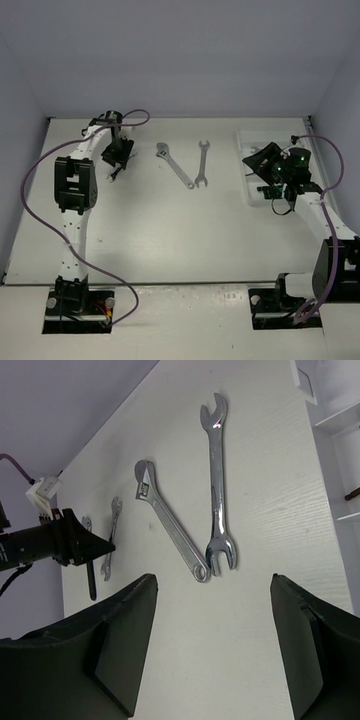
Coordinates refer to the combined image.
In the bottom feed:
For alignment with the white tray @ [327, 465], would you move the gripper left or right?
right
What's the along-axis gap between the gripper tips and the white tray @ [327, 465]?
12.2 centimetres
